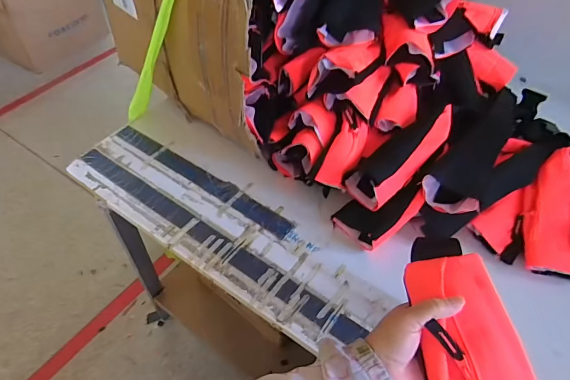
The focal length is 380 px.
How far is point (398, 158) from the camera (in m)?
0.613
